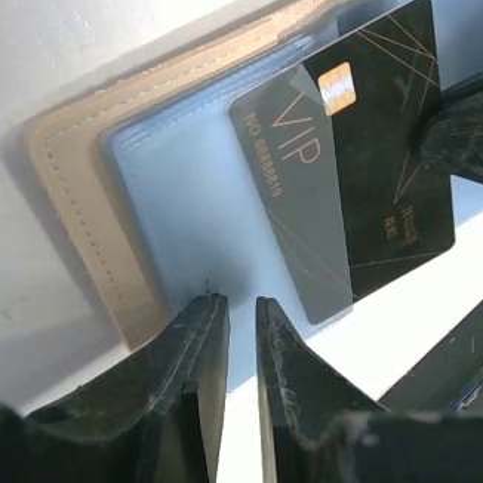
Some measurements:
**how far left-right is the dark VIP card near <335, 122> relative to the hand
I need it in cm.**
2.3 cm to the right.

**how far forward must the claw go to be level with the card holder near <205, 233>
I need it in cm.**
0.7 cm.

**Which direction and how far sideways to align the fingertips with the card holder near <205, 233>? I need it in cm.**
0.7 cm to the left.

